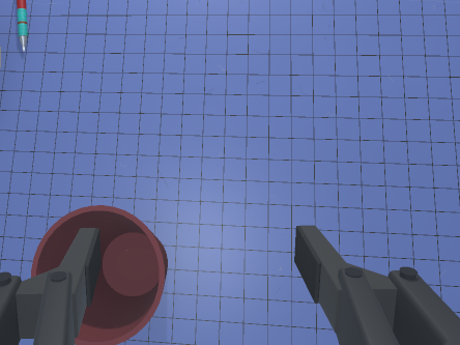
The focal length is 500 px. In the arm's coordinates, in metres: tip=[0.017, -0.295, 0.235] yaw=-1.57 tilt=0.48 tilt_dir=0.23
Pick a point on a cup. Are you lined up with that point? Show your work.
Cup: pixel (117, 271)
Where the gripper would land: (214, 239)
Gap right in the image ≈ -0.073 m
Gap up in the image ≈ -0.022 m
Image right, in the arm's axes = (cos(yaw), sin(yaw)) = (cos(-1.57), sin(-1.57)) = (0.001, -1.000)
Image up, in the arm's axes = (-sin(yaw), cos(yaw)) = (1.000, 0.001)
Move = gap right · image right + gap up · image up = -0.073 · (0.001, -1.000) + (-0.022) · (1.000, 0.001) = (-0.022, 0.073) m
Target = tip + move = (0.017, -0.295) + (-0.022, 0.073) = (-0.005, -0.222) m
Length of the move = √((-0.022)² + 0.073²) = 0.076 m
Lined up (within 0.02 m)? 0.076 ≥ 0.02, so no
